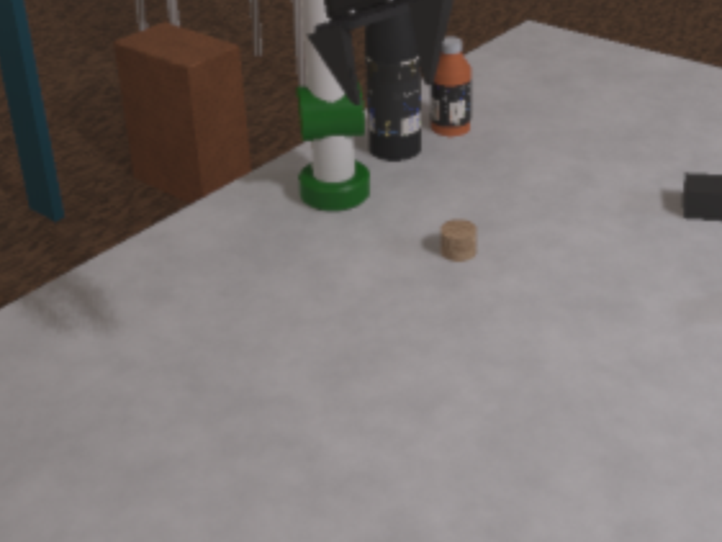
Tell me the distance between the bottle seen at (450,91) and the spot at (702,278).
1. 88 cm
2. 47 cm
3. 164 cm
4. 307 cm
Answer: 2. 47 cm
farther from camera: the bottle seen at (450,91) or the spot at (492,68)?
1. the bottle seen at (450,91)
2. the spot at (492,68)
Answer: 2. the spot at (492,68)
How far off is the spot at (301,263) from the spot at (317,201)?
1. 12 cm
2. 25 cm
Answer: 1. 12 cm
